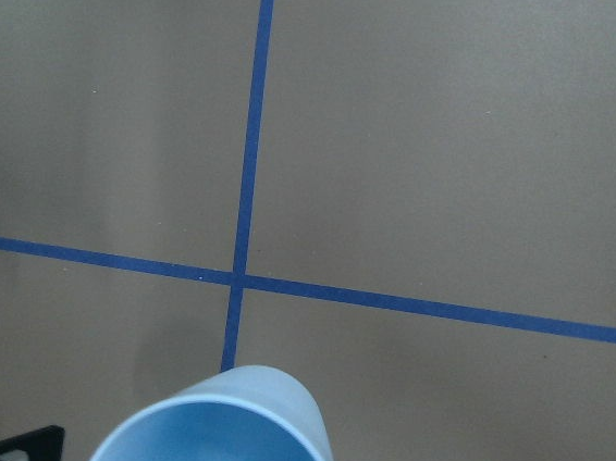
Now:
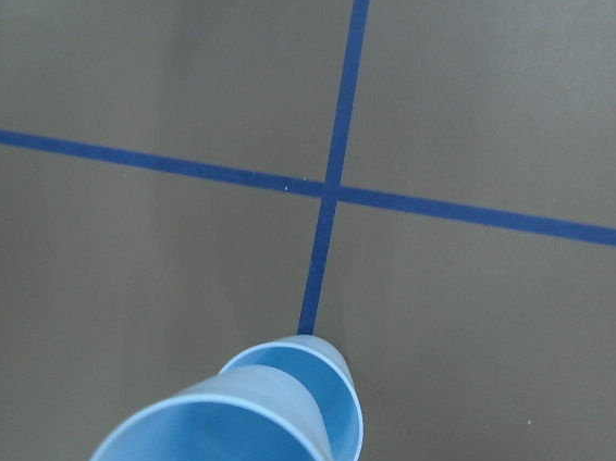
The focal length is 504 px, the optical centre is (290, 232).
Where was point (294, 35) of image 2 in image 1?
[201, 145]
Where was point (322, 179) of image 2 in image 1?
[230, 270]
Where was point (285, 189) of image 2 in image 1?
[200, 279]
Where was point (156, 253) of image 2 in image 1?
[95, 336]
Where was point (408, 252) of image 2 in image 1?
[304, 331]
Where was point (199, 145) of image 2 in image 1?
[126, 241]
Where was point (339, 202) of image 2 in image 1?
[245, 289]
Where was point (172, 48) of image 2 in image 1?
[99, 157]
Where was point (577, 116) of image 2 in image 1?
[437, 213]
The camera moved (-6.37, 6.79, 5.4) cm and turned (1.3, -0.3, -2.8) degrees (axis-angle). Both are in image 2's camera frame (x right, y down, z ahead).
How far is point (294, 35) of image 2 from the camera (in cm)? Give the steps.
In image 1: (201, 145)
Lens distortion: small
Without the rotation = (201, 145) rotated by (-1.3, 0.3, 2.8) degrees = (208, 153)
Parallax in y = 153 − 35 = 118 px
Pixels from centre = 153 − 232 = -79 px
Depth = (focal length × move down − pixels from centre × move ahead) / parallax = (504 × 6.79 − (-79) × 5.4) / 118 = (3422.16 − (-426.6)) / 118 = 3848.76 / 118 = 32.6 cm
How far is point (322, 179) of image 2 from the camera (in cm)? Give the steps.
In image 1: (230, 270)
Lens distortion: small
Without the rotation = (230, 270) rotated by (-1.3, 0.3, 2.8) degrees = (230, 279)
Parallax in y = 279 − 179 = 100 px
Pixels from centre = 279 − 232 = 47 px
Depth = (focal length × move down − pixels from centre × move ahead) / parallax = (504 × 6.79 − 47 × 5.4) / 100 = (3422.16 − 253.8) / 100 = 3168.36 / 100 = 31.7 cm
